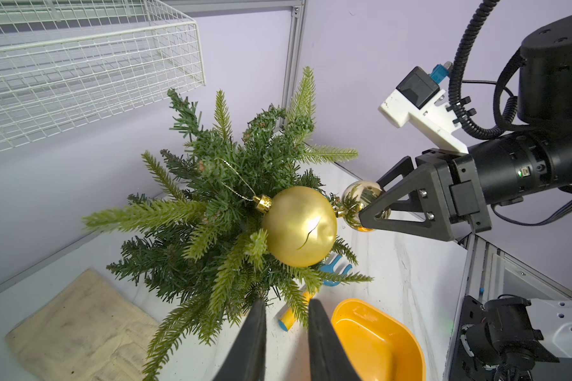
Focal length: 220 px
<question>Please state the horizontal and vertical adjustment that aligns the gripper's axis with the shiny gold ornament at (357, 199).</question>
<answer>It's 79 mm right and 37 mm down.</answer>
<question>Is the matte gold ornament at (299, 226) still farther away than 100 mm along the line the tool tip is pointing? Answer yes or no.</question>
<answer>no</answer>
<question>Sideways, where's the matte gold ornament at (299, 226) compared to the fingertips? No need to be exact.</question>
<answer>Looks like 6 mm right.</answer>
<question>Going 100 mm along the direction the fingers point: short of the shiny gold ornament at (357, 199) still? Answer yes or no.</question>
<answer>yes</answer>
